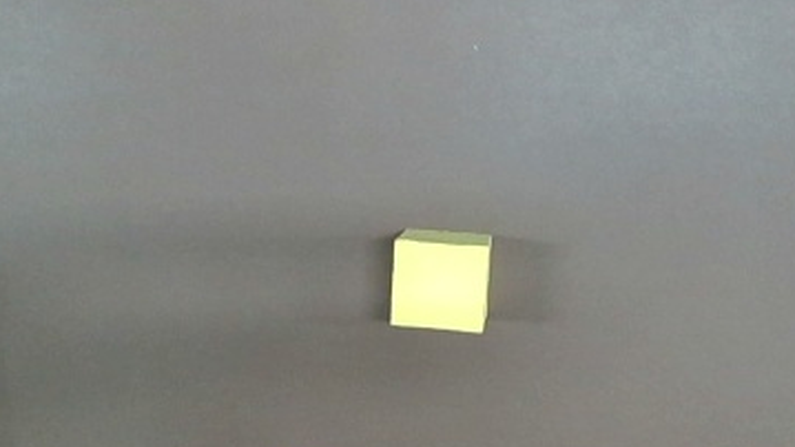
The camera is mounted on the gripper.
1. Quick check: width of the yellow cube at column 441, row 266, in centimetres? Number only.
6.4
2. Camera distance of the yellow cube at column 441, row 266, in centimetres? Number only.
57.6
